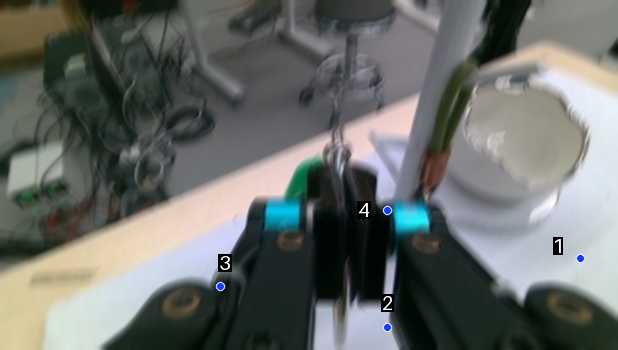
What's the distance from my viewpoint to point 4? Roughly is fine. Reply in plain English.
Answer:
I'd estimate 8 cm.
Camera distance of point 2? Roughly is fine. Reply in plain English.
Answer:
Approximately 28 cm.
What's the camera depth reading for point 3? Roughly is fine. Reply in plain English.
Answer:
Roughly 6 cm.
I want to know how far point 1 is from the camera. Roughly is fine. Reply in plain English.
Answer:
That's 32 cm.
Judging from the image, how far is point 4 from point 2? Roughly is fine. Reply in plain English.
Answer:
24 cm or so.
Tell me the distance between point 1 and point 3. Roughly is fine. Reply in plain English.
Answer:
Close to 39 cm.
